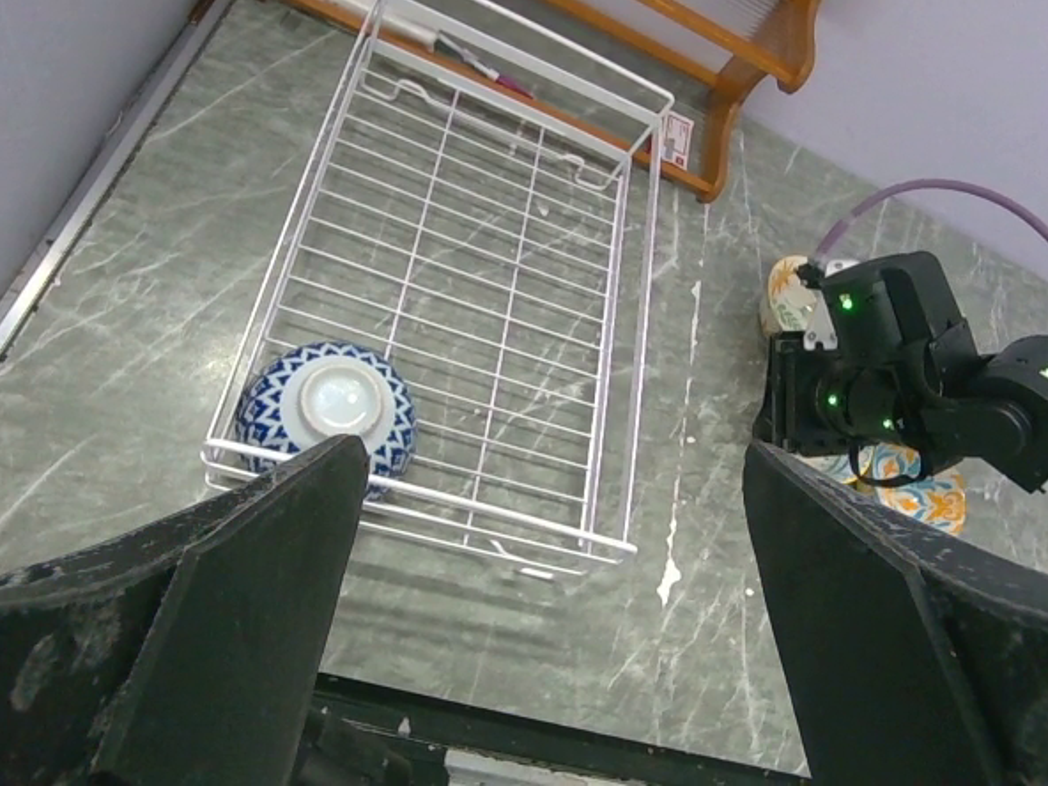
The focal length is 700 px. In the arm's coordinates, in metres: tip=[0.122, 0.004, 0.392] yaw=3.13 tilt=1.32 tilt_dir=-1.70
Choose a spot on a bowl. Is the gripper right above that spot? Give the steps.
Bowl: pixel (324, 388)
Spot straight below the gripper: (328, 604)
Offset right in the picture ≈ -0.030 m
Offset up in the picture ≈ 0.117 m
Picture right, in the arm's axes = (cos(yaw), sin(yaw)) = (cos(3.13), sin(3.13)) = (-1.000, 0.012)
Picture up, in the arm's axes = (-sin(yaw), cos(yaw)) = (-0.012, -1.000)
Move = offset right * picture right + offset up * picture up = -0.030 * (-1.000, 0.012) + 0.117 * (-0.012, -1.000) = (0.029, -0.117) m
New position = tip + move = (0.122, 0.004) + (0.029, -0.117) = (0.151, -0.113) m
Distance to move = sqrt(0.029^2 + (-0.117)^2) = 0.121 m
Lined up (within 0.02 m)? 0.121 >= 0.02, so no
